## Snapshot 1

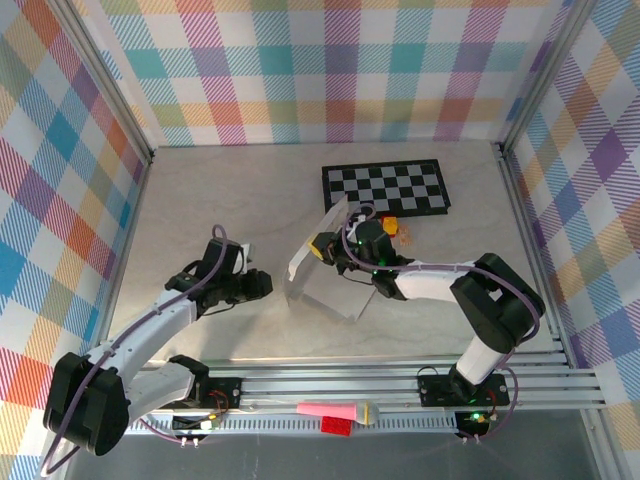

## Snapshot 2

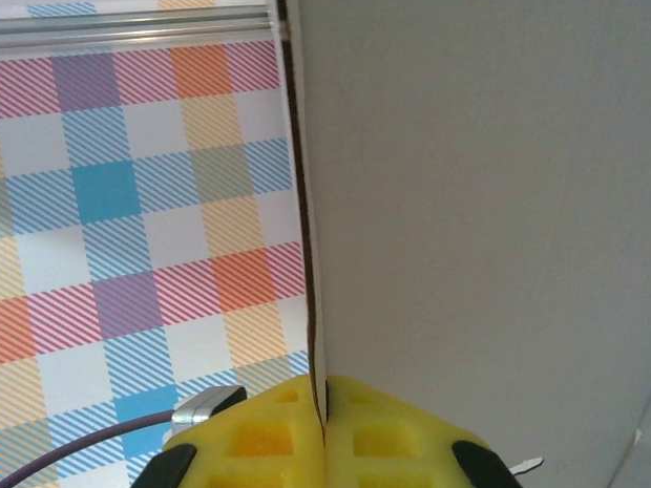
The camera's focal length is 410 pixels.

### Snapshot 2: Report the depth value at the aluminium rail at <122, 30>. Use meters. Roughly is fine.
0.62 meters

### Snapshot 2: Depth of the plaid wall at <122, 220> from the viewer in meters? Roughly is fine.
0.62 meters

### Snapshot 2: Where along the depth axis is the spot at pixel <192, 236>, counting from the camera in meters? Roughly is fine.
0.64 meters

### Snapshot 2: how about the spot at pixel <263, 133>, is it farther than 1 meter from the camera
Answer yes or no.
no

